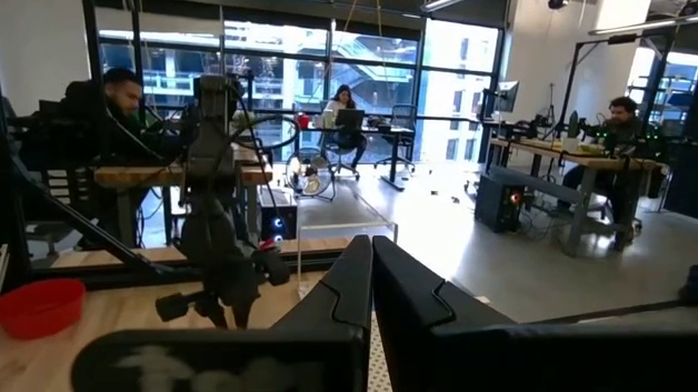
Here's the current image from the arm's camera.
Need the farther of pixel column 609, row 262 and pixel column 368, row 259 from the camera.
Pixel column 609, row 262

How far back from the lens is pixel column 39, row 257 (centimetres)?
Approximately 70 cm

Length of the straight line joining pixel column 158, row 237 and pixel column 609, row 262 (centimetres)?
Approximately 374 cm

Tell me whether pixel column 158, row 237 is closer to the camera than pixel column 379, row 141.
Yes

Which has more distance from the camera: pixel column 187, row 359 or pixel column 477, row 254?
Pixel column 477, row 254

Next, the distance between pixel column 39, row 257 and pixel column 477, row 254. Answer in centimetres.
Approximately 295 cm

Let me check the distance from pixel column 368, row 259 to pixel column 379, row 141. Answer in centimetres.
Approximately 507 cm

